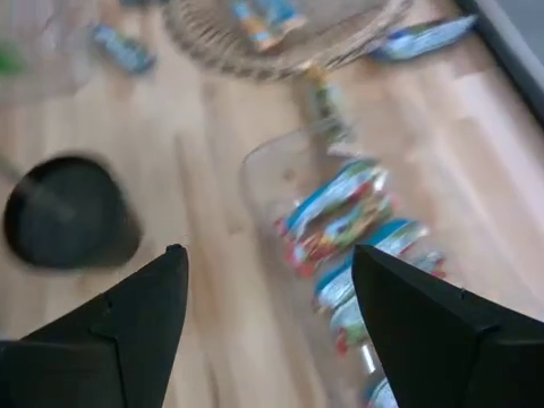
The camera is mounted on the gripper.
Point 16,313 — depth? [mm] Roughly 398 millimeters from the viewpoint.
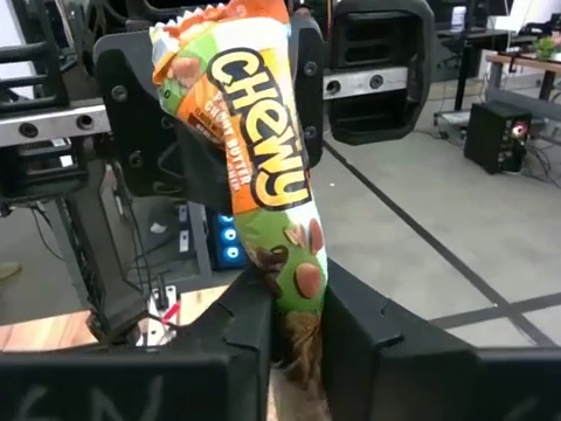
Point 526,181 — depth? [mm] Roughly 3175 millimeters from the viewpoint.
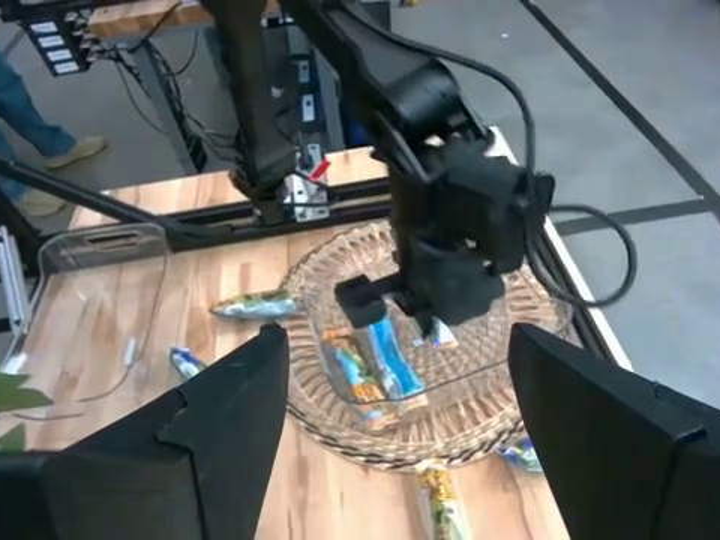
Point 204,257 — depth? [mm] Roughly 751 millimeters from the viewpoint.
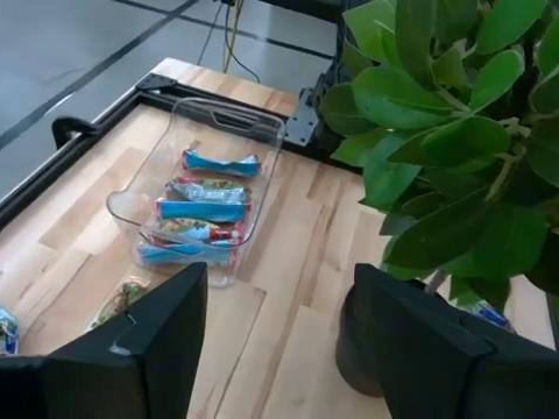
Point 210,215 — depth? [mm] Roughly 521 millimeters from the viewpoint.
